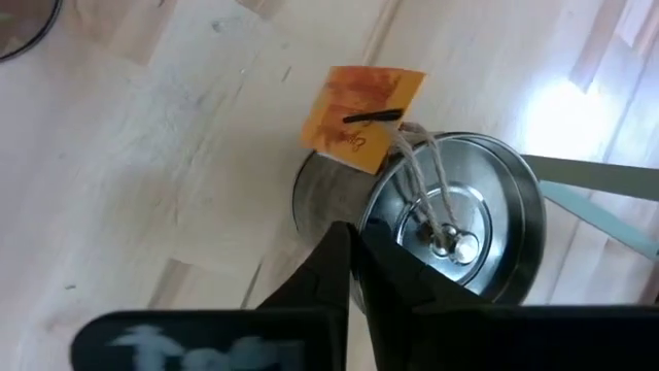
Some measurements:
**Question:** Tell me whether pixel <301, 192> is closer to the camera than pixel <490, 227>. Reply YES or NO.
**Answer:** NO

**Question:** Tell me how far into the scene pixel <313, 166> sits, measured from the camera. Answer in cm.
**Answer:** 16.9 cm.

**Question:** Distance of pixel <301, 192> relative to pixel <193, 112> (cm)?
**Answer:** Somewhere around 6.4 cm.

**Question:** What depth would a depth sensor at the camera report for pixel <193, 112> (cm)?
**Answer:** I'd say 15.6 cm.

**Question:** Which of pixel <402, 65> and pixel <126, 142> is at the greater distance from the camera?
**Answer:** Pixel <402, 65>, I'd say.

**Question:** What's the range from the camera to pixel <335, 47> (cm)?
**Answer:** Around 17.5 cm.

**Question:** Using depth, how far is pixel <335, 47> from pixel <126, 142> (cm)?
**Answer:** Close to 11.0 cm.

